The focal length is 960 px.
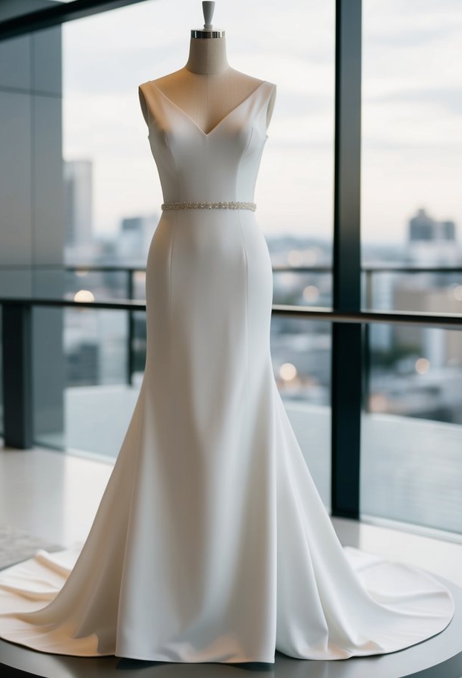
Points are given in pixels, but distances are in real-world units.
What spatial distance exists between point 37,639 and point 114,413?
9.29 feet

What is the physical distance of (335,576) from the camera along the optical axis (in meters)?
2.55

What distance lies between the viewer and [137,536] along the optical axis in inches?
95.0

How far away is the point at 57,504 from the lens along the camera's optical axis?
4291 millimetres

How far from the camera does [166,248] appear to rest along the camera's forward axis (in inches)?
101

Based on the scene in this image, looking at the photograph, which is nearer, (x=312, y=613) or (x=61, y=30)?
(x=312, y=613)

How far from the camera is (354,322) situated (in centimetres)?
391

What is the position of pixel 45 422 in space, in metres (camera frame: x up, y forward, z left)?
(-0.50, 5.72, 1.11)

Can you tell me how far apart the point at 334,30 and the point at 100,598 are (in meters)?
2.67

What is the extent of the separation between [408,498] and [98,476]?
167 centimetres

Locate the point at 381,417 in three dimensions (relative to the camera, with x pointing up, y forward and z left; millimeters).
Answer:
(-339, 4162, -649)

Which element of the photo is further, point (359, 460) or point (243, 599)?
point (359, 460)

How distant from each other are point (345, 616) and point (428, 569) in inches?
37.4

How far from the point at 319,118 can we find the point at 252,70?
3.42 ft

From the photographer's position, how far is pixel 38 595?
2.78 m

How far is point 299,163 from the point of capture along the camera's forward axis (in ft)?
20.9

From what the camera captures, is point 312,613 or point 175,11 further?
point 175,11

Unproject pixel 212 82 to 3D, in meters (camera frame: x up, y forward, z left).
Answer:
(0.71, 2.61, 0.05)

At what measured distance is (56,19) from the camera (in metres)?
5.54

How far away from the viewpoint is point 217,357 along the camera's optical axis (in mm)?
2534

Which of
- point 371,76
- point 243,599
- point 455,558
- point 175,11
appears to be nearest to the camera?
point 243,599

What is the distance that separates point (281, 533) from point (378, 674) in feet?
1.35

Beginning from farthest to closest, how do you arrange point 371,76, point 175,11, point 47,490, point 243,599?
point 371,76 → point 175,11 → point 47,490 → point 243,599
